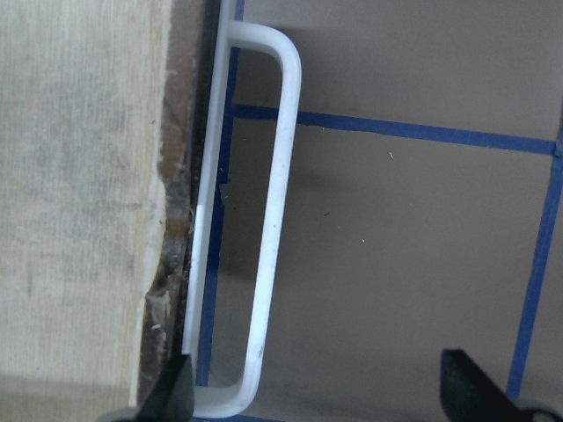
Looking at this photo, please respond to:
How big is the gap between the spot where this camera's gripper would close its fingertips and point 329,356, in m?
0.16

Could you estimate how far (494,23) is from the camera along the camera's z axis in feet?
0.90

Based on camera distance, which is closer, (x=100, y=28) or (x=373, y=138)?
(x=100, y=28)

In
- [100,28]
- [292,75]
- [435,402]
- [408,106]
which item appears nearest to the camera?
[292,75]

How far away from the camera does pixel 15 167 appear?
200 mm

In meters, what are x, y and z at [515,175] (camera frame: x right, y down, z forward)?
(0.161, -0.023, 0.286)

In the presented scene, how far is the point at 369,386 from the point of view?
1.026ft

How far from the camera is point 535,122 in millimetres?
281

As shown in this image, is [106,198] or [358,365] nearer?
[106,198]

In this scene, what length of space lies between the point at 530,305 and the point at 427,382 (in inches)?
3.74

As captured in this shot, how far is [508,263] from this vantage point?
293mm

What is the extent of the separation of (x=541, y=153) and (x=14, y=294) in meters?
0.34

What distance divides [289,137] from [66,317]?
5.86 inches

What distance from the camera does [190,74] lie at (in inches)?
5.23

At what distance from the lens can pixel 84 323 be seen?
209mm

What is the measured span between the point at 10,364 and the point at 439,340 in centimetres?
27.6

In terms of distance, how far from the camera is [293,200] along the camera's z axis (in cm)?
30.2

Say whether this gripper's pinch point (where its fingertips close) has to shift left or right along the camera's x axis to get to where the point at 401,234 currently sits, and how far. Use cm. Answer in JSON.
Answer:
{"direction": "right", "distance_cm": 7.3}

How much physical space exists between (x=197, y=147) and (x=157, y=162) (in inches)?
0.57

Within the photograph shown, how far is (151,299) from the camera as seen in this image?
0.482ft

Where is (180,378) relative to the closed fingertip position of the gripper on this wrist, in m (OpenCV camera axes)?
(-0.044, -0.007, -0.032)

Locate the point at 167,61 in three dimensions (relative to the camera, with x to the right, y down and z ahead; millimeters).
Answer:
(-39, -48, 132)

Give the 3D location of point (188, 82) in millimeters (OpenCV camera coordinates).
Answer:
(-32, -41, 133)

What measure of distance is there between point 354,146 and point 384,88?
0.149 ft

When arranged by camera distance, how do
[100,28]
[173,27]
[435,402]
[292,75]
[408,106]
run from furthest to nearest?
[435,402] → [408,106] → [100,28] → [292,75] → [173,27]

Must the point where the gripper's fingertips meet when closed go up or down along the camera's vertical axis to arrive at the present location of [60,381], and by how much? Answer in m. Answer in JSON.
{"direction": "down", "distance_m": 0.031}
